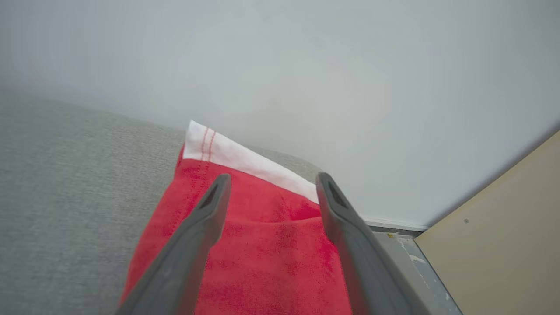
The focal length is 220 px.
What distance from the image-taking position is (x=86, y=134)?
7.25 inches

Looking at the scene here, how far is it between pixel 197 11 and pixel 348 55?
232 mm

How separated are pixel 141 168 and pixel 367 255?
187 mm

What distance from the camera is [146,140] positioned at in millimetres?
216

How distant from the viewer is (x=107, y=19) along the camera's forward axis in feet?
0.862

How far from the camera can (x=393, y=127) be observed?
1.476 feet

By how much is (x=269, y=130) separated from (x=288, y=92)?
80mm

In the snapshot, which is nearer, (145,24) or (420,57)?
(145,24)

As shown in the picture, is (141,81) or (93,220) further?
(141,81)

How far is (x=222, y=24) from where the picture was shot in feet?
0.952

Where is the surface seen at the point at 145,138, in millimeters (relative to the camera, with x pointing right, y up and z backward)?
(-135, 19, -217)

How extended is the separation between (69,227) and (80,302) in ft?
0.150

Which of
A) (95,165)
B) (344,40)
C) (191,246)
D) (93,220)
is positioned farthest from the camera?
(344,40)

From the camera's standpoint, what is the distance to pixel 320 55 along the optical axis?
1.111 ft

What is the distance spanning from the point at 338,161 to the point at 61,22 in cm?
51.3

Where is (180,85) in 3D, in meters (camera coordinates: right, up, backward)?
(-0.152, 0.110, -0.332)

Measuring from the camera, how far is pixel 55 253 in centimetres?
11.1

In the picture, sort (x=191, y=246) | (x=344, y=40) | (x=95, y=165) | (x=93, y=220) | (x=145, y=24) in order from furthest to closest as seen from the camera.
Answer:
(x=344, y=40), (x=145, y=24), (x=95, y=165), (x=93, y=220), (x=191, y=246)

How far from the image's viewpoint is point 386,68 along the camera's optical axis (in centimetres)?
36.8

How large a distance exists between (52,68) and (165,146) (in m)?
0.237

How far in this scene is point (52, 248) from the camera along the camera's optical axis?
0.366ft

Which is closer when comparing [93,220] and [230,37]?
[93,220]

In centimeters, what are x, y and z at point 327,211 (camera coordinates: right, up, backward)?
(2.0, -2.2, -8.4)
